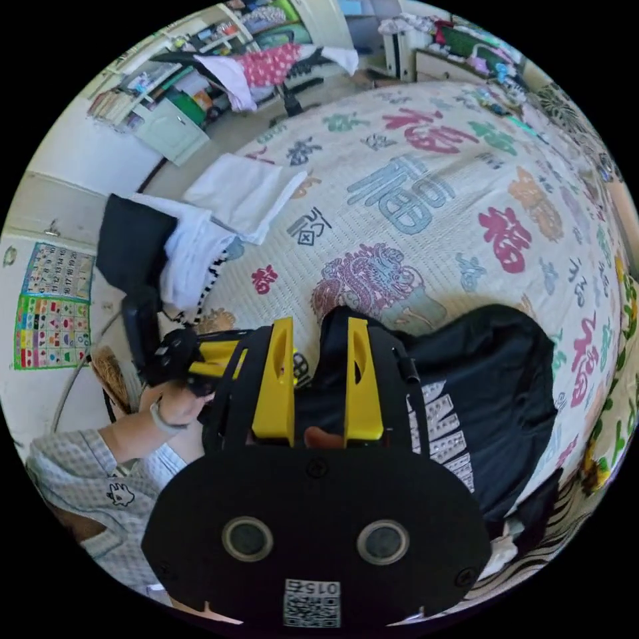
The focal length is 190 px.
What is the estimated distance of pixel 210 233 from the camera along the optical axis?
0.724 ft

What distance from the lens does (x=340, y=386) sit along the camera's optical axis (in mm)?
198

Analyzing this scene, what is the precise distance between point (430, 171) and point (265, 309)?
1.010 feet

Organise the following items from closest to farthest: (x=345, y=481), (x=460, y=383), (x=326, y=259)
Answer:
(x=345, y=481)
(x=460, y=383)
(x=326, y=259)

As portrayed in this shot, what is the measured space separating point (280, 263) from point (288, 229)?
4.9 cm

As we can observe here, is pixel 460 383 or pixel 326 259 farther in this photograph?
pixel 326 259

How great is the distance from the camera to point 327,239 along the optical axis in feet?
0.71

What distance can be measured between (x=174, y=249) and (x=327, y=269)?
0.697 ft

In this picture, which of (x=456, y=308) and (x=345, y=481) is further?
(x=456, y=308)

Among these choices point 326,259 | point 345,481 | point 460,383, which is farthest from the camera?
point 326,259

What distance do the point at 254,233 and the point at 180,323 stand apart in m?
0.18

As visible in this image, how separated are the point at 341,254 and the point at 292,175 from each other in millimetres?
156

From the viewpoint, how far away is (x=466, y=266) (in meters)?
0.17

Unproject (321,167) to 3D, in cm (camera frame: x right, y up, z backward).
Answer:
(0.1, 23.6, -22.4)

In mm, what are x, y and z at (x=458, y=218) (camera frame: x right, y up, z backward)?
(176, 135, -178)

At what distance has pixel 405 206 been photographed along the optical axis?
0.642ft

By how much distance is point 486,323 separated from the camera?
0.519 feet

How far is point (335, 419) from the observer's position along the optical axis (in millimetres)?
195

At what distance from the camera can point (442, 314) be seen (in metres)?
0.18

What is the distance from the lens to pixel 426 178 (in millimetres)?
189

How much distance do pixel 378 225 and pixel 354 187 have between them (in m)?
0.07

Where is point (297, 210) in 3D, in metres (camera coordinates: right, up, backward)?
(-0.032, 0.155, -0.227)
